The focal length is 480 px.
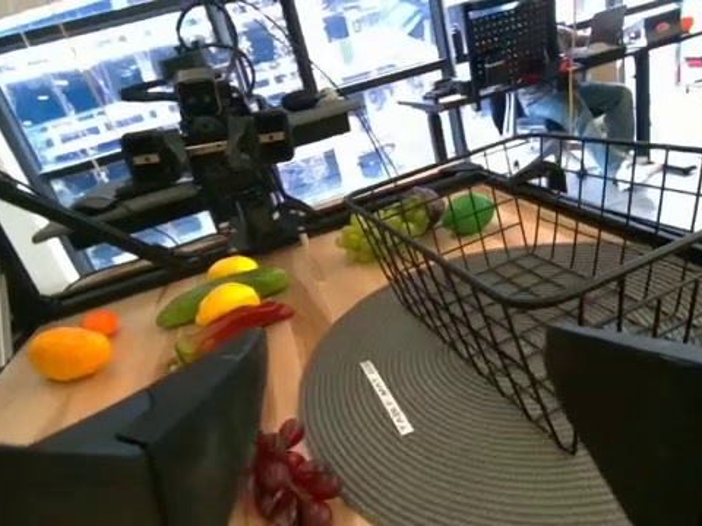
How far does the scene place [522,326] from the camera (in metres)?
0.41

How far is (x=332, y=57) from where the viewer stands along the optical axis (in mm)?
2751

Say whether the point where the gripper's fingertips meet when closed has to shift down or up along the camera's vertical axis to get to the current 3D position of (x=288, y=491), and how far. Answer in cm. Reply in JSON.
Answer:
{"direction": "down", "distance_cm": 12.3}

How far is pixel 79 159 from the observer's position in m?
2.70

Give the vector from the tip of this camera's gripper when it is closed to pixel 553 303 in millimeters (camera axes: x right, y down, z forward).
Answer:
(77, -1, 101)

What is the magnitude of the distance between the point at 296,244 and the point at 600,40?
7.317 ft

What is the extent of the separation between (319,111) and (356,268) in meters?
0.23

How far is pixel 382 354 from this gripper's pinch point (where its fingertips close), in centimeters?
31.6

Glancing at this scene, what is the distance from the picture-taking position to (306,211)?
2.537ft

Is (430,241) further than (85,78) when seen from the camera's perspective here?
No

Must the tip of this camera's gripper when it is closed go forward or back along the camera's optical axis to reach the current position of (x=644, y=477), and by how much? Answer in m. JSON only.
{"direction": "back", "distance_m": 0.036}

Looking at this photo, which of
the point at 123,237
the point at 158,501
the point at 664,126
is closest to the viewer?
the point at 158,501

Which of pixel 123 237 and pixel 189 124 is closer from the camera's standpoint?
pixel 189 124

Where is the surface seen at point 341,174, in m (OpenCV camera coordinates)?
(-0.055, -0.535, 2.872)

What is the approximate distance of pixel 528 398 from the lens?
330mm

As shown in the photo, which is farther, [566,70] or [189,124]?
[566,70]

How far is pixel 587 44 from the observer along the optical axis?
2230 millimetres

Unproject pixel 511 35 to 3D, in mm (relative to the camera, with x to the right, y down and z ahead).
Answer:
(671, -953, 1956)

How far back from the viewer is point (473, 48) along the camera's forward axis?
1.93m

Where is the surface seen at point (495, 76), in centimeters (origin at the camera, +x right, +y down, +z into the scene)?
(61.6, -79.6, 200.0)

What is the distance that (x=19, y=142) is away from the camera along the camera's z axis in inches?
101.79

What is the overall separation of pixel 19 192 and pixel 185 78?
30.1 cm

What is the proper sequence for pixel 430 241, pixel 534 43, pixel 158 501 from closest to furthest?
pixel 158 501 < pixel 430 241 < pixel 534 43

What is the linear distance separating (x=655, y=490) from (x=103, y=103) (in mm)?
3063

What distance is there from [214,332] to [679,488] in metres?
0.46

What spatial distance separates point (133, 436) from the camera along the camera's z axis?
0.06 metres

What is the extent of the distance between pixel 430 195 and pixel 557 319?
284 millimetres
